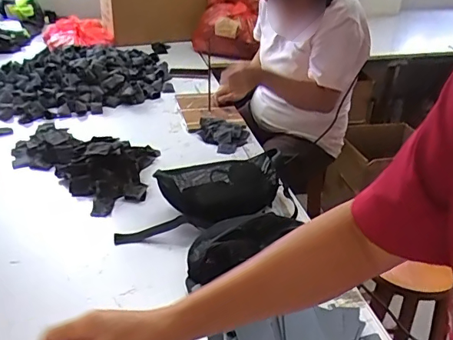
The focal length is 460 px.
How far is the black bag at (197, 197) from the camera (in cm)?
99.9
